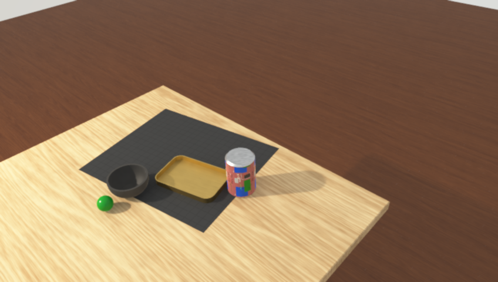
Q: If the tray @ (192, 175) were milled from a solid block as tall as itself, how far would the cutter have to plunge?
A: About 1.4 cm
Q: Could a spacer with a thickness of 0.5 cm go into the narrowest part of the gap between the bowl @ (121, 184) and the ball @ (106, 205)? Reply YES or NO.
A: YES
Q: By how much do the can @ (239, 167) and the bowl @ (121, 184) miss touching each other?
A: About 20.3 cm
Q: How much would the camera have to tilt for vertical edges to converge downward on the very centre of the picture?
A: About 53 deg
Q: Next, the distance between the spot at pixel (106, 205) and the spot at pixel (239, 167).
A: About 34.0 cm
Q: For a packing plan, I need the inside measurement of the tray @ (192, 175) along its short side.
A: About 11.3 cm
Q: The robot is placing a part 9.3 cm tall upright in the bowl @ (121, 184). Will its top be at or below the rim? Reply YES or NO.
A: NO
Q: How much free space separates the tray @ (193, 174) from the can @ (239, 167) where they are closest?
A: About 0.5 cm
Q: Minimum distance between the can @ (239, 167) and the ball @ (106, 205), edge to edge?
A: About 28.7 cm
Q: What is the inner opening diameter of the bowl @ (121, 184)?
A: About 9.6 cm
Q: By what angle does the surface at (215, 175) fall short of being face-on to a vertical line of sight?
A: About 0 deg
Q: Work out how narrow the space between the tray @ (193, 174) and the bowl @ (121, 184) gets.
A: About 1.9 cm
